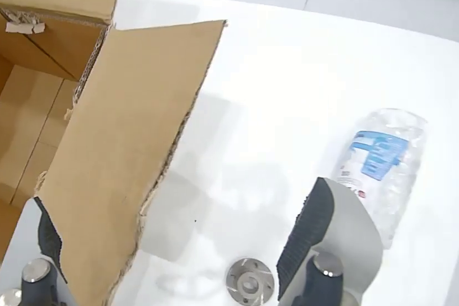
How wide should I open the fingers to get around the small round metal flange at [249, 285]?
The small round metal flange at [249, 285]: about 5.5 centimeters.
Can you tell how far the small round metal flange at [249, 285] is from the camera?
31.8 centimeters or so.
